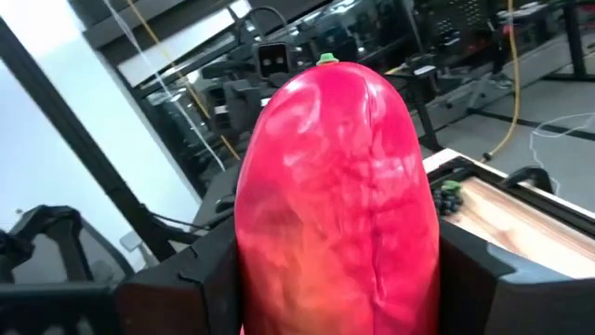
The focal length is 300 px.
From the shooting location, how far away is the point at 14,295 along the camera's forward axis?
0.034 metres

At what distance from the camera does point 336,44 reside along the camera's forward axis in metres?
3.523

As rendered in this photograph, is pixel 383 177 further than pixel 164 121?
No

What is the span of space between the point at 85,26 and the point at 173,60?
89.1 cm

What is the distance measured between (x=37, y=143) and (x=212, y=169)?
1714mm

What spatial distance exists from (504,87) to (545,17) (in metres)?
1.021

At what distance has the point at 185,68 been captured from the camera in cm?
348.3

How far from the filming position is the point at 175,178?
138.93 inches

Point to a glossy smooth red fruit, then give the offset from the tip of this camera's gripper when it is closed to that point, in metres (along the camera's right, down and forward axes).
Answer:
[337, 201], offset (-0.003, -0.011, -0.038)

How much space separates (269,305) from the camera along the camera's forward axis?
2.87 inches

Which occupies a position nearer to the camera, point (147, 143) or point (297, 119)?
point (297, 119)

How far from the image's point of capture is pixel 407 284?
0.229 feet

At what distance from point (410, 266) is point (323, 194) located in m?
0.026

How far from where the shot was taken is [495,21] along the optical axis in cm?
218.9

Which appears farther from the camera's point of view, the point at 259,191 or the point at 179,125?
the point at 179,125

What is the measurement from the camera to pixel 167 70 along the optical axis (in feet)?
11.326

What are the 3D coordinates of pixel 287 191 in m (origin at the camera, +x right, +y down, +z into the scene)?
(-0.004, 0.006, 0.073)

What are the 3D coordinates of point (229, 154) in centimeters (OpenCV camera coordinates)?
(-91.0, -15.4, 368.2)
